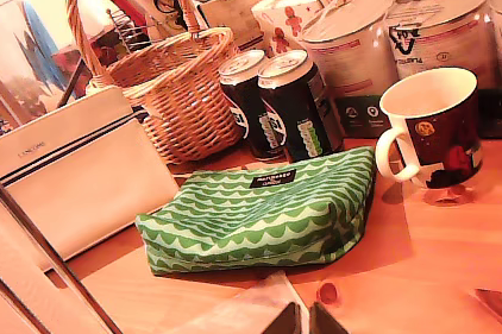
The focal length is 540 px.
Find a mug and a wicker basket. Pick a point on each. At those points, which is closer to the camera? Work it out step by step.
Mug: at (437, 143), depth ≈ 45.1 cm
Wicker basket: at (170, 77), depth ≈ 61.3 cm
Comparison: 45.1 < 61.3
Answer: mug
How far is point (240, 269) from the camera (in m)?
0.486
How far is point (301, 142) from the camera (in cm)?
55.9
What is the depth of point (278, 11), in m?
0.692
